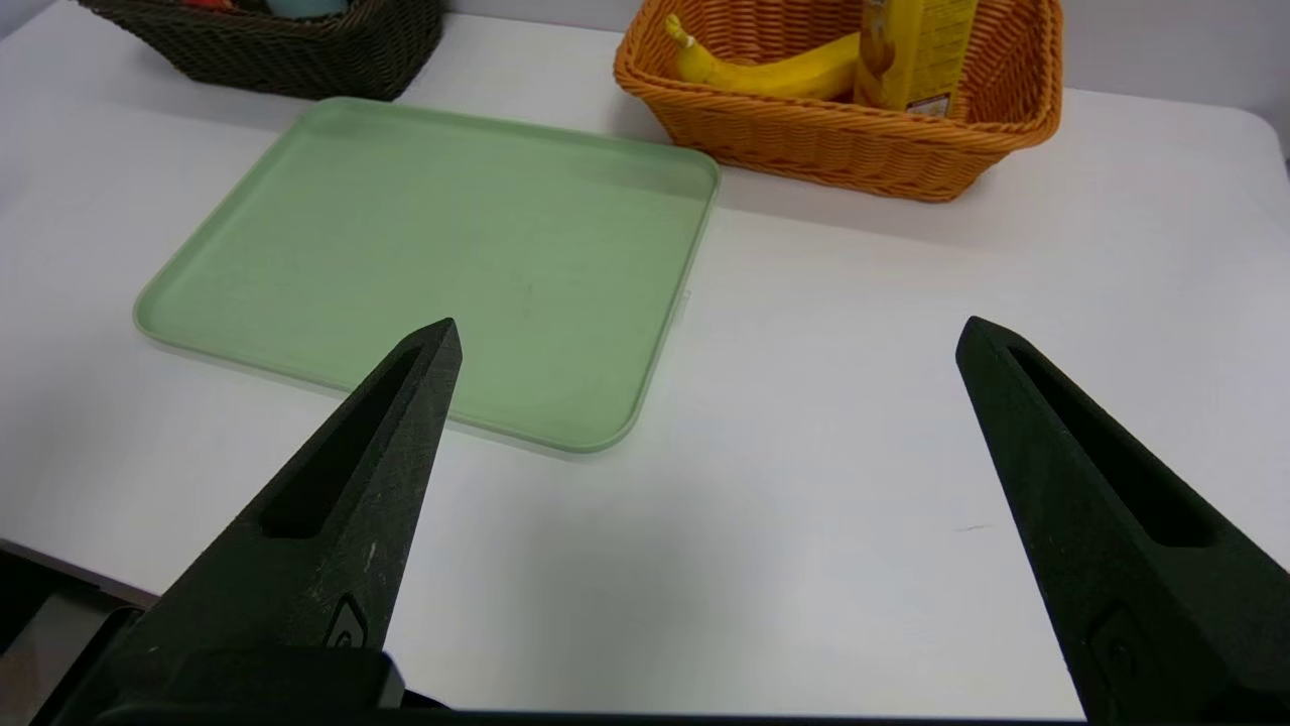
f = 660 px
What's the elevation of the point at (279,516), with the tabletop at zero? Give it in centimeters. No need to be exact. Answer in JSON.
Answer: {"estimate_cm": 29}
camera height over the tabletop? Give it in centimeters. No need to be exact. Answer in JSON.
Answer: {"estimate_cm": 36}
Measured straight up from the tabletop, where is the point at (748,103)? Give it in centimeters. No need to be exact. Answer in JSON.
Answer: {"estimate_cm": 9}
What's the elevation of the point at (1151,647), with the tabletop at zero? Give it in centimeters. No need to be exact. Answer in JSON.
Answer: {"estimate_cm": 28}
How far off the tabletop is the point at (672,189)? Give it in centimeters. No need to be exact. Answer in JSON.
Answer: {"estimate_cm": 0}
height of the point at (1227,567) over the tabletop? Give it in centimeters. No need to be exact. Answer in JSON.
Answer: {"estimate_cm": 29}
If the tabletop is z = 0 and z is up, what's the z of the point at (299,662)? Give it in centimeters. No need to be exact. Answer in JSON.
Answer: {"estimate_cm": 30}
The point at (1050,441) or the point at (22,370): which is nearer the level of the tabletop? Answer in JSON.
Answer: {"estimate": "point at (22,370)"}
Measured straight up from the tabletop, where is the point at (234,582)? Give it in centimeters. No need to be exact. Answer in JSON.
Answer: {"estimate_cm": 29}
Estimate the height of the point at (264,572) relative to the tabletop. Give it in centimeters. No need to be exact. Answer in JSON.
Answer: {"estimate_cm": 29}
